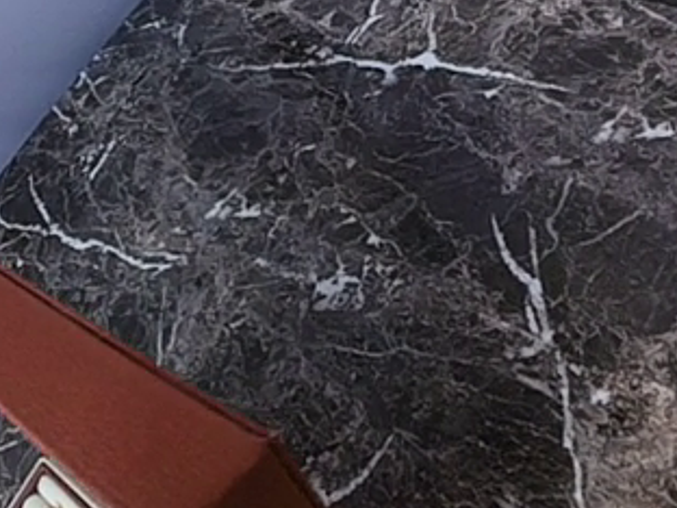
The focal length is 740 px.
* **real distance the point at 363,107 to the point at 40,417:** 14.2 in.
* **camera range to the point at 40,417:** 5.5 in.
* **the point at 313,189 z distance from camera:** 17.9 in.
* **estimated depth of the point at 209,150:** 20.3 in.
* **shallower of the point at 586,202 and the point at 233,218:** The point at 586,202.
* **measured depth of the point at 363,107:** 18.5 in.
